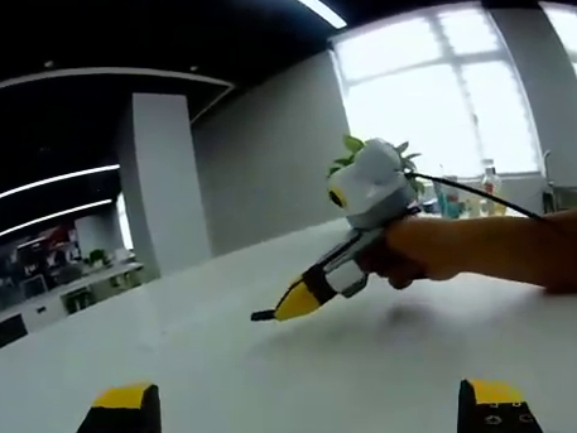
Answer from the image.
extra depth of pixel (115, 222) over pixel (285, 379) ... 15.6 ft
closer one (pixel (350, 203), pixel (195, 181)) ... pixel (350, 203)
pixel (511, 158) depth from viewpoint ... 5.3 ft
